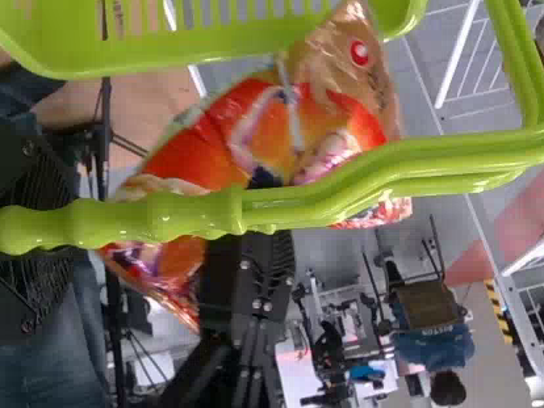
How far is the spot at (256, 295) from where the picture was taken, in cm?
around 27.0 cm
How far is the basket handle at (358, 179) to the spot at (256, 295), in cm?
around 13.4 cm
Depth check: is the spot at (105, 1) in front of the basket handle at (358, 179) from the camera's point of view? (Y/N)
N
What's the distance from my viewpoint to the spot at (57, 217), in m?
around 0.151 m
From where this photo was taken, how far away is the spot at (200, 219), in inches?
around 6.0 in
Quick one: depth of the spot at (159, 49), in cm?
around 38.3 cm
